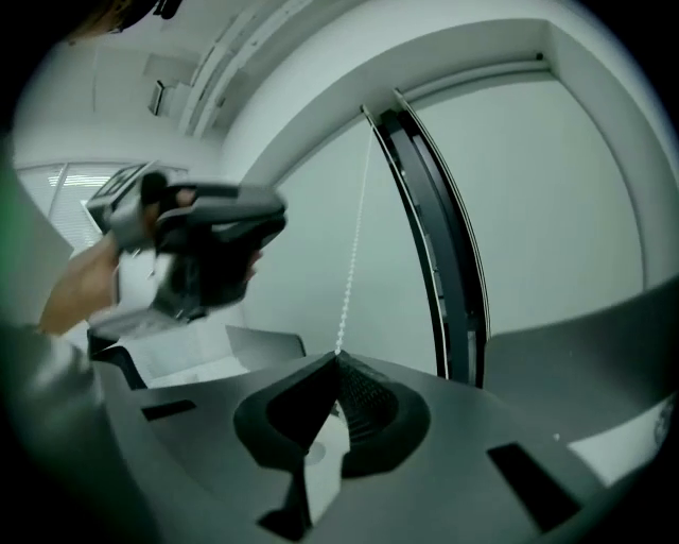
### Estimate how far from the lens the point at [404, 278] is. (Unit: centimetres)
~44.1 cm

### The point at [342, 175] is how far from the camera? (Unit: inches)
~21.2 in

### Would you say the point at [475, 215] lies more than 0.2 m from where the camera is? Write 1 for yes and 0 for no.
1

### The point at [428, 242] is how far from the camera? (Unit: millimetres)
~454 mm

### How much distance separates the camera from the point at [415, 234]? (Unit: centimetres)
~42.6 cm

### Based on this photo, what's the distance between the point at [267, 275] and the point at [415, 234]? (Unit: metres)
~0.769 m

